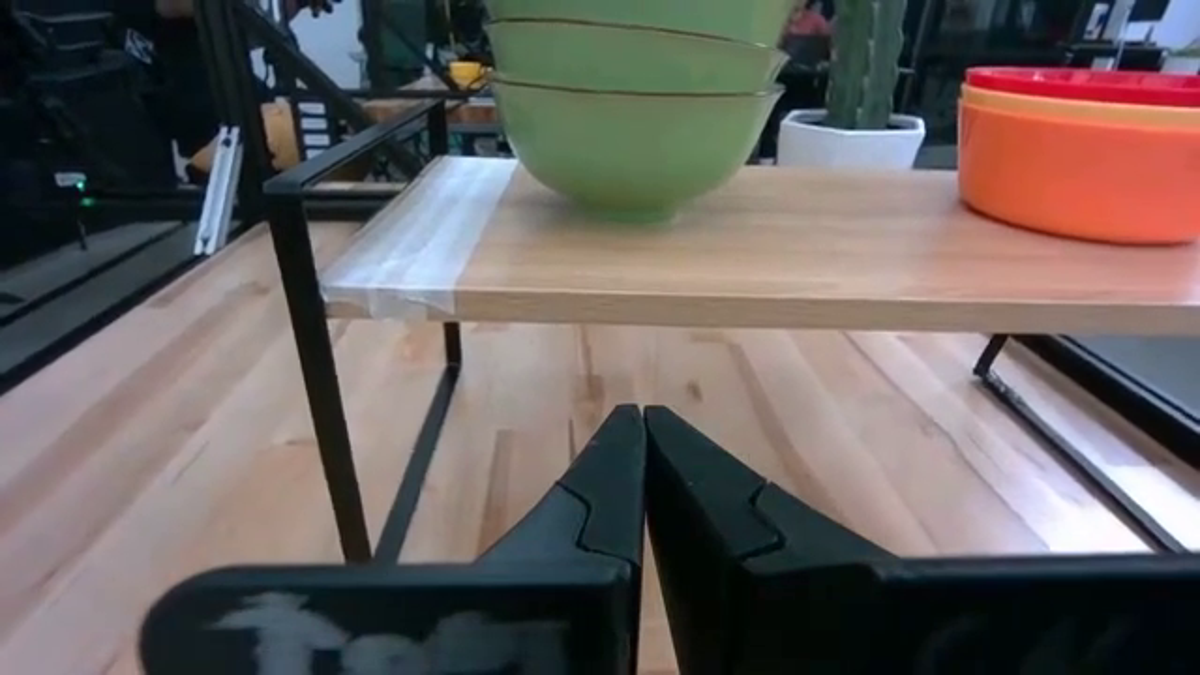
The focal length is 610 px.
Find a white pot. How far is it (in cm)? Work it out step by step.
Location: (814, 147)
Edge pixels: (778, 135), (919, 145)
Apparent size = √((919 − 778)² + (145 − 135)²) = 141 px
Physical size ≈ 12.7 cm
Depth = focal length × physical size ÷ apparent size = 610 × 12.7 ÷ 141 = 54.9 cm
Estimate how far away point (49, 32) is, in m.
1.370
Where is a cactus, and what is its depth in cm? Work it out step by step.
Location: (869, 34)
Edge pixels: (832, 60), (896, 66)
Apparent size = √((896 − 832)² + (66 − 60)²) = 64 px
Physical size ≈ 5.8 cm
Depth = focal length × physical size ÷ apparent size = 610 × 5.8 ÷ 64 = 55.3 cm
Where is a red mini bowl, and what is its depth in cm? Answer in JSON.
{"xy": [1056, 83], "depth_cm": 29.6}
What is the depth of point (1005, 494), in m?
0.341
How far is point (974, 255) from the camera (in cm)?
23.0
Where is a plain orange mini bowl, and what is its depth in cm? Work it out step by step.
Location: (1094, 180)
Edge pixels: (1071, 237), (1085, 122)
Apparent size = √((1085 − 1071)² + (237 − 122)²) = 116 px
Physical size ≈ 4.7 cm
Depth = focal length × physical size ÷ apparent size = 610 × 4.7 ÷ 116 = 24.7 cm
